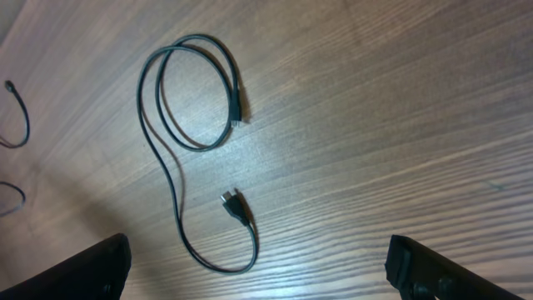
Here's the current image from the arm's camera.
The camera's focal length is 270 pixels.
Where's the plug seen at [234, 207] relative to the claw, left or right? Left.
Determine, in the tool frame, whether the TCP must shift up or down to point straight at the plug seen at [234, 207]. Down.
